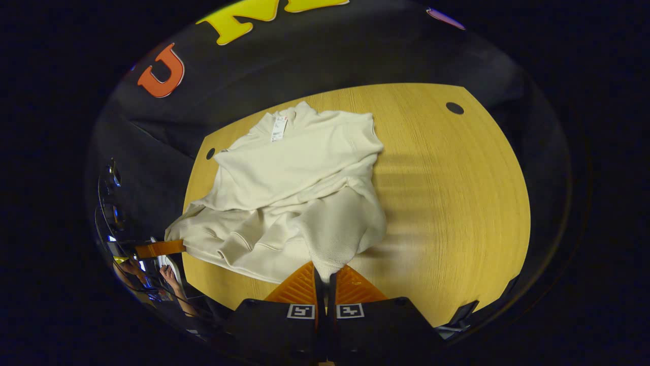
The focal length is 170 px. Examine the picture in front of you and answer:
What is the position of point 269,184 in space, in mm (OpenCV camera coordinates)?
(-128, -8, 352)

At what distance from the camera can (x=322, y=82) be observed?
0.419 meters

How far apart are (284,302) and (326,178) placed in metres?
0.268

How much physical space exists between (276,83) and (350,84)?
239 mm

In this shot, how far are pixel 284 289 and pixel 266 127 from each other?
49.3 centimetres

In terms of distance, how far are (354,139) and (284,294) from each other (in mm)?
336

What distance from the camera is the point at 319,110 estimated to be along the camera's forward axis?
434 mm

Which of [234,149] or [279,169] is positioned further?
[234,149]

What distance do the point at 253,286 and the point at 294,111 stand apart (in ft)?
1.851

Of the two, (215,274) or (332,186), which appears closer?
(332,186)

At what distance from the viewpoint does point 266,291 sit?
28.4cm

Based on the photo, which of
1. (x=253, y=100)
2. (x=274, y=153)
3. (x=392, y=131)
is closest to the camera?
(x=392, y=131)

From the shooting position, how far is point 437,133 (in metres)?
0.296

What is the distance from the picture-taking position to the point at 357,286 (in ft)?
0.304

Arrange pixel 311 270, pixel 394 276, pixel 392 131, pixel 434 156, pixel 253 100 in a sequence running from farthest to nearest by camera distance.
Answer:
1. pixel 253 100
2. pixel 392 131
3. pixel 434 156
4. pixel 394 276
5. pixel 311 270

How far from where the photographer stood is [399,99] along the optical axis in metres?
0.364

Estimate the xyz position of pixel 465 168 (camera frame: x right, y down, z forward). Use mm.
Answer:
(296, -46, 250)

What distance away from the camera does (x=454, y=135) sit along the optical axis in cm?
28.1

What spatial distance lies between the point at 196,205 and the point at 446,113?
761 millimetres

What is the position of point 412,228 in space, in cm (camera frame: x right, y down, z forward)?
(15.2, 8.3, 25.2)

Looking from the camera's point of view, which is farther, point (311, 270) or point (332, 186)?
point (332, 186)

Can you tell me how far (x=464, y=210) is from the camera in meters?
0.225

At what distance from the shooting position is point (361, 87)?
1.399 ft
